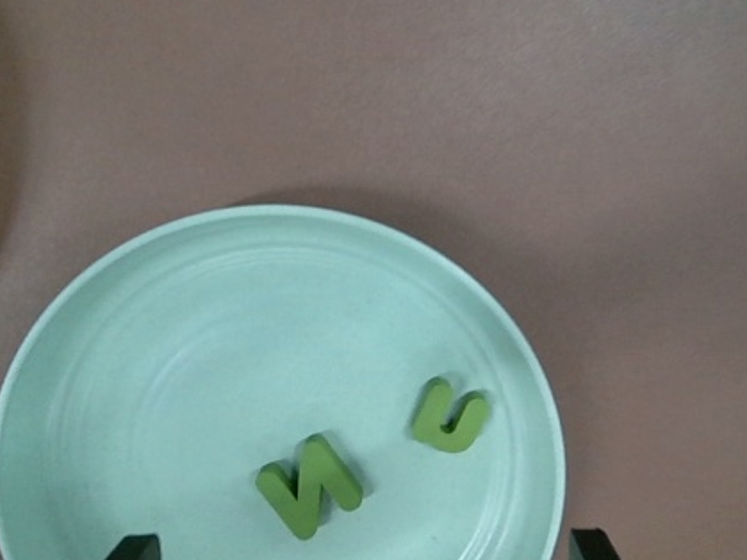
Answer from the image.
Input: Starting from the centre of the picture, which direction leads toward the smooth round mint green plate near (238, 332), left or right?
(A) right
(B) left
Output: (B) left
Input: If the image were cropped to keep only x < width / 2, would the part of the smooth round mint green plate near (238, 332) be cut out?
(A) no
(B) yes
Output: (A) no
